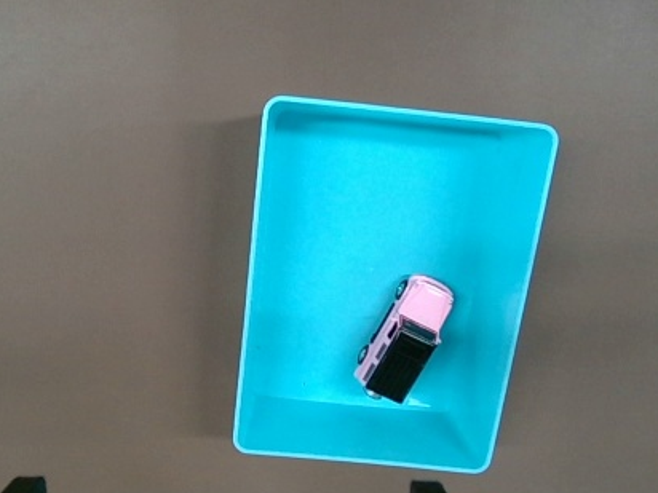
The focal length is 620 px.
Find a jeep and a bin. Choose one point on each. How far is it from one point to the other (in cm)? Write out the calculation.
Jeep: pixel (406, 339), depth ≈ 59.0 cm
Bin: pixel (326, 228), depth ≈ 61.5 cm
Difference across the image ≈ 13.0 cm
Depth difference = 61.5 - 59.0 = 2.5 cm
Total distance = √(difference across the image² + depth difference²) = √(13.0² + 2.5²) = 13.2 cm
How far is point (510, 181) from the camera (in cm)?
54.8
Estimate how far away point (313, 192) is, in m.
0.605
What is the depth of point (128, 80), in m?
0.582
